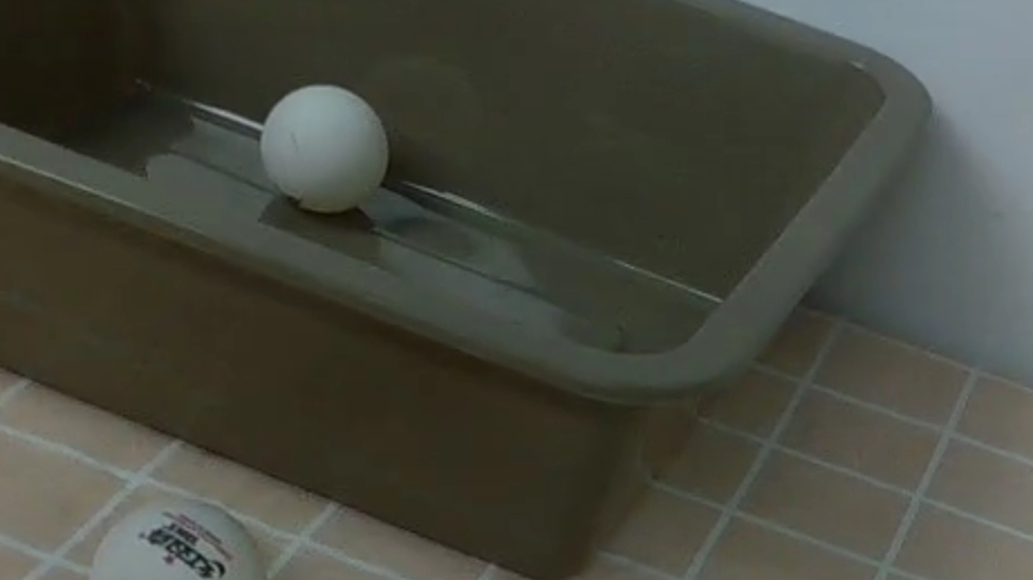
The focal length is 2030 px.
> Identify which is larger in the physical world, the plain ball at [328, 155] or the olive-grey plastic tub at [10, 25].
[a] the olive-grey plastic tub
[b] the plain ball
a
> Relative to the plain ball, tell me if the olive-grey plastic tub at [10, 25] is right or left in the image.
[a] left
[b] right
a
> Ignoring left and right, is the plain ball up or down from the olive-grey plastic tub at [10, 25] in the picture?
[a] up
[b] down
b
